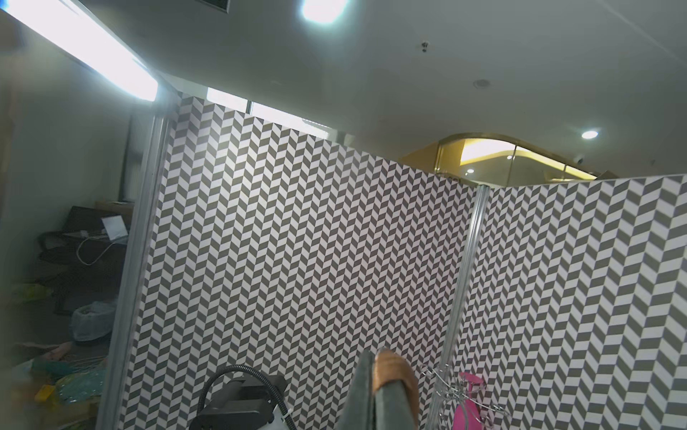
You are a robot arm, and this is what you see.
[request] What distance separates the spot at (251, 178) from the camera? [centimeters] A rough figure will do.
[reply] It's about 67 cm away.
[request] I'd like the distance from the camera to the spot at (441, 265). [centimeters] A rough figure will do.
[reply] Approximately 86 cm.
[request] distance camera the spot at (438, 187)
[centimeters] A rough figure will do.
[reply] It's about 84 cm away.
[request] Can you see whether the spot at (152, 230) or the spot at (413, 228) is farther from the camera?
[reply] Probably the spot at (413, 228).
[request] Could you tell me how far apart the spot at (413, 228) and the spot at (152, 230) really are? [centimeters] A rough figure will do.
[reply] Straight line: 75 cm.
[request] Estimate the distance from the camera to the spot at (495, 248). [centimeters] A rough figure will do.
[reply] It's roughly 77 cm from the lens.
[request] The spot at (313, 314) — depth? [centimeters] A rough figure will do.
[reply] The camera is 75 cm from the spot at (313, 314).
